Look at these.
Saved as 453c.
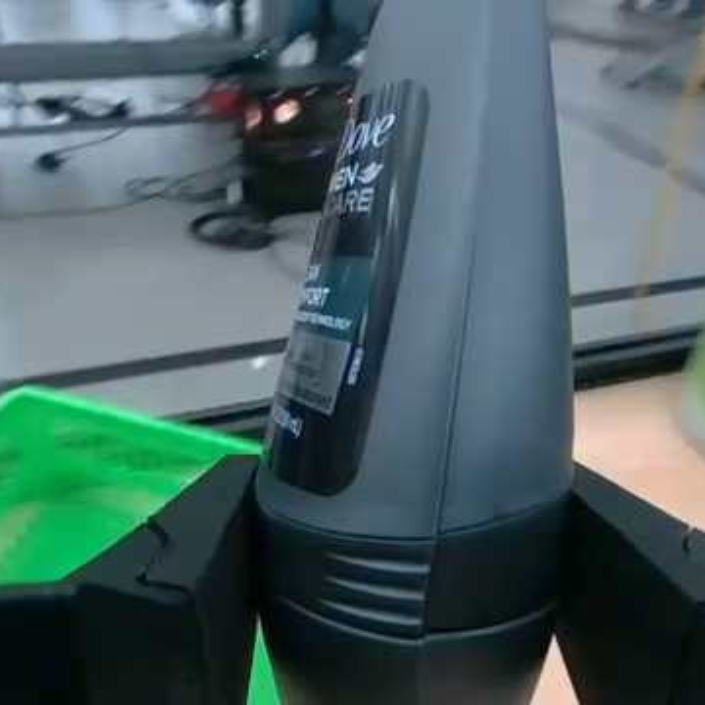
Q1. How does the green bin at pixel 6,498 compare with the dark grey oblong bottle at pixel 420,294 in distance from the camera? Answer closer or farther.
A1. farther

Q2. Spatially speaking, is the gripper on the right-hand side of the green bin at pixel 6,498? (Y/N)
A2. Y

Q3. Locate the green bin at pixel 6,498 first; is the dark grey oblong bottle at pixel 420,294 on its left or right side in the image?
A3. right

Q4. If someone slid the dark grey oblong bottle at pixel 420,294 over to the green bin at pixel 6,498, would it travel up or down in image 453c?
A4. down

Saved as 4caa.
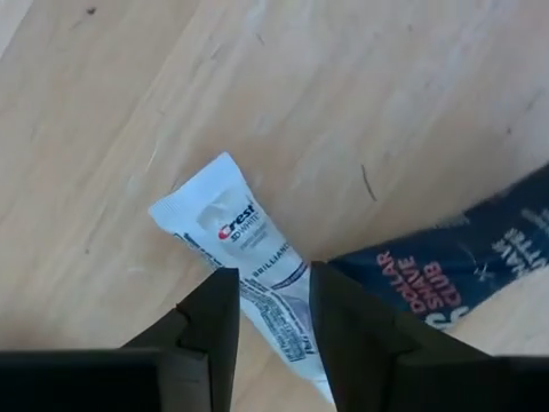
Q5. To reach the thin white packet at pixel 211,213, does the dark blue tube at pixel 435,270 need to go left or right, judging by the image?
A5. left

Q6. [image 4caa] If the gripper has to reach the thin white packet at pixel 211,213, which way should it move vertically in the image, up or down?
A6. up

